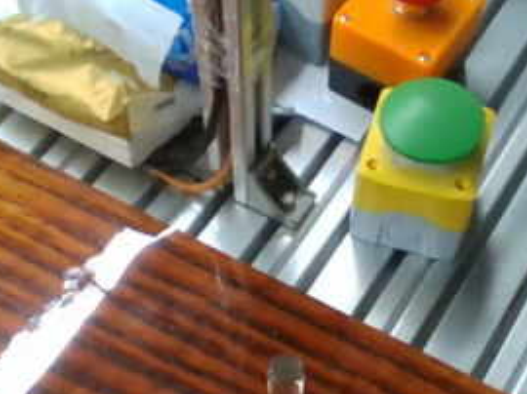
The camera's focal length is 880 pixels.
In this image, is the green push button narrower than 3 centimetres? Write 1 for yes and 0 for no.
0
